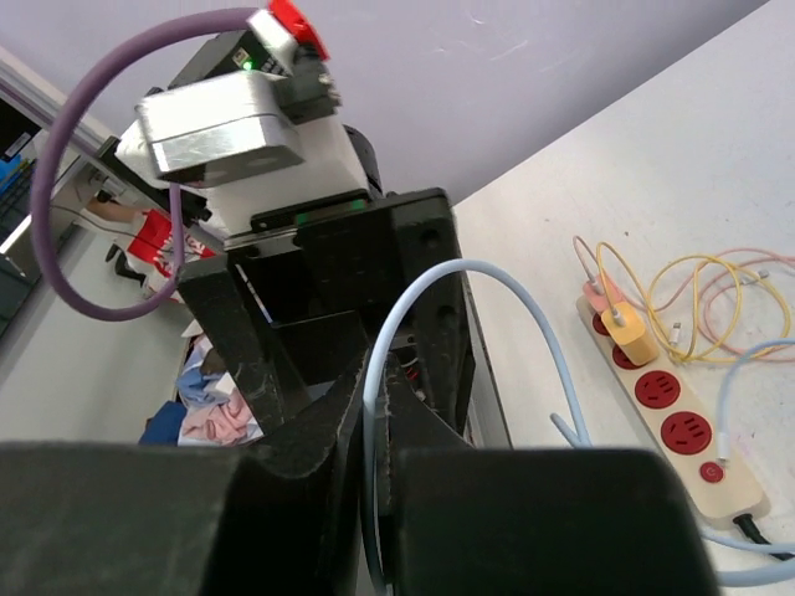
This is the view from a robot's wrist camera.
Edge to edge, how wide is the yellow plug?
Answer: 1.1 inches
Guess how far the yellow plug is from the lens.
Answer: 16.4 inches
